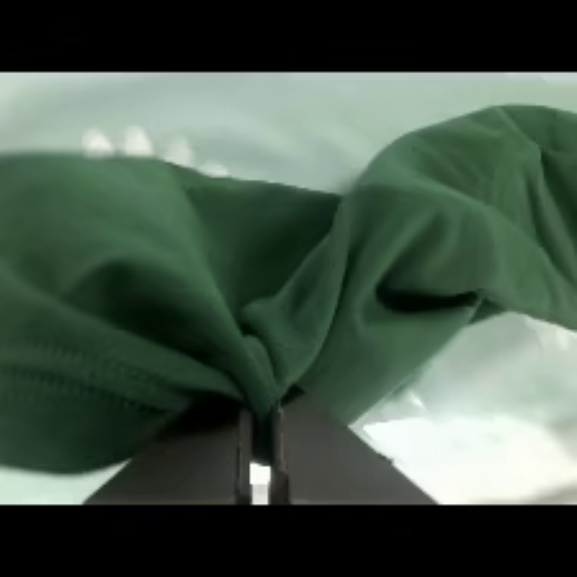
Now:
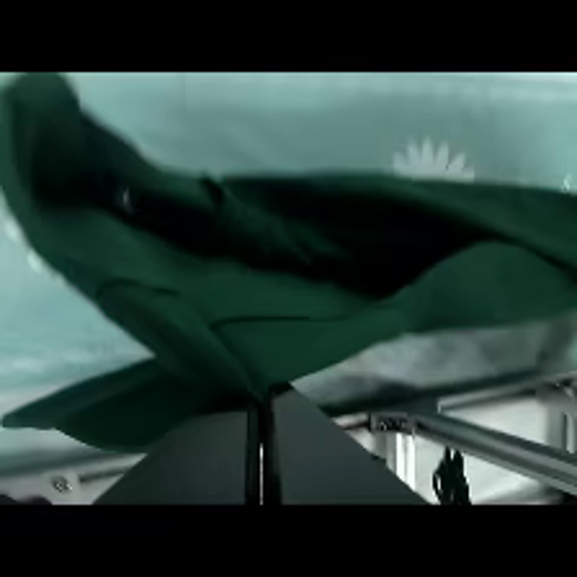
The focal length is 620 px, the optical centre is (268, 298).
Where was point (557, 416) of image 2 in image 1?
out of view
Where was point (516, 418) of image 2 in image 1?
out of view
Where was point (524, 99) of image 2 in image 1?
out of view
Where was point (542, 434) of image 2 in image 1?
out of view
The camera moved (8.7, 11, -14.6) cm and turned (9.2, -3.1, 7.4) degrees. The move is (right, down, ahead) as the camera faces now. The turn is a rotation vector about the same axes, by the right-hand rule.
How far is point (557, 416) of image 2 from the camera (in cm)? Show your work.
In image 1: out of view, so can't triangulate
Estimated depth ≈ 64.5 cm
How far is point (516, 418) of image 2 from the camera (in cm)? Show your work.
In image 1: out of view, so can't triangulate
Estimated depth ≈ 62.3 cm
